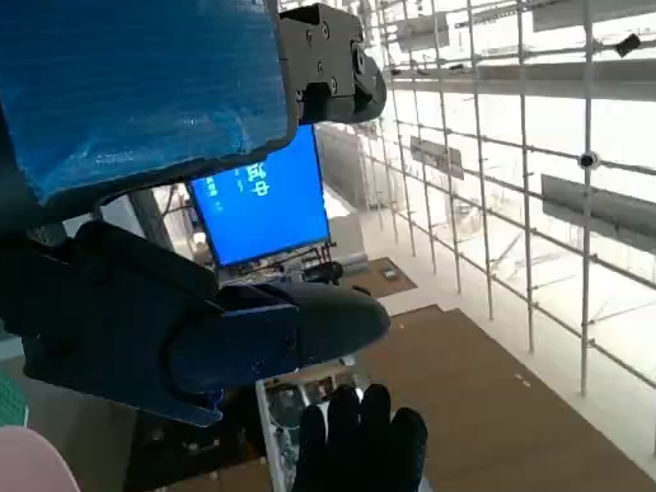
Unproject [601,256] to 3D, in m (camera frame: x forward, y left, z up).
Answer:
(2.998, -1.612, -0.062)

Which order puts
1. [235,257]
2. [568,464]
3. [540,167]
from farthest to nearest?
[540,167]
[568,464]
[235,257]

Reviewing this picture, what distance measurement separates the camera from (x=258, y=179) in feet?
3.996

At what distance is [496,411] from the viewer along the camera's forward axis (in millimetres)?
2719

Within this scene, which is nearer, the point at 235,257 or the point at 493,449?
the point at 235,257

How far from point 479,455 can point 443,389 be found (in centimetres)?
50.6

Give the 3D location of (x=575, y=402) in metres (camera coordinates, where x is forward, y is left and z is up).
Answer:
(2.864, -1.406, -0.892)

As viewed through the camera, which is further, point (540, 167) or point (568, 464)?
point (540, 167)

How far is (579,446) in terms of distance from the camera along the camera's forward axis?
8.065 feet

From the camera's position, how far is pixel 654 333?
2764 mm

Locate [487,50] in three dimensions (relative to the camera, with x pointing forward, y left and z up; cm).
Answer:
(346.0, -107.9, 132.8)

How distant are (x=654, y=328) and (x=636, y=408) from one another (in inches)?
17.65

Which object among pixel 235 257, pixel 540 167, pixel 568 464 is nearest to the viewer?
pixel 235 257

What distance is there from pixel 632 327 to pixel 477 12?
88.30 inches

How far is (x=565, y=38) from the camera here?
281.4 centimetres

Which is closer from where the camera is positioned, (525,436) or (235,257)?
(235,257)

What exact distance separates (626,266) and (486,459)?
4.462ft

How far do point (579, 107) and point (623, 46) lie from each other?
1.585 feet

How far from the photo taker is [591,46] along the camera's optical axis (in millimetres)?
2625

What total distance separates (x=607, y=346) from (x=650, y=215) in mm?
896

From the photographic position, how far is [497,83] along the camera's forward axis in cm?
343.3

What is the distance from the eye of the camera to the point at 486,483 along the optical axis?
7.497ft

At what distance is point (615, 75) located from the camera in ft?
8.395
